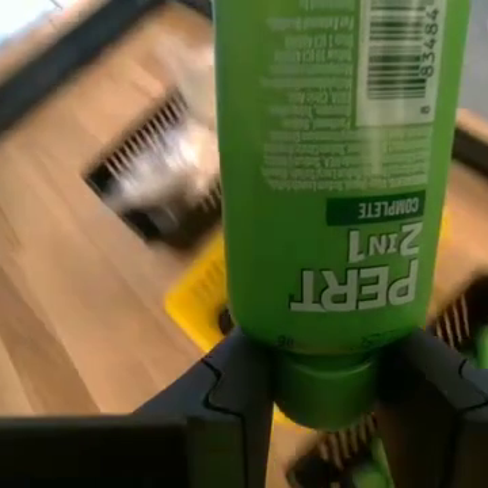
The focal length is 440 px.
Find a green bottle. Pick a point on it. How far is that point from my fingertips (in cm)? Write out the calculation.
Where the fingertips would meet: at (325, 318), depth ≈ 10.9 cm
Green bottle: at (340, 176), depth ≈ 6.9 cm
Ahead = object depth - fingertip depth = 6.9 - 10.9 = -4.0 cm
Right of the fingertips ≈ -0.1 cm
Down from the fingertips ≈ -2.9 cm
Distance = √(ahead² + right² + down²) = √((-4.0)² + (-0.1)² + (-2.9)²) = 4.9 cm
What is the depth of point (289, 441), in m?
0.274
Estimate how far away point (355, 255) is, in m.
0.074
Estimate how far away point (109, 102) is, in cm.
48.3
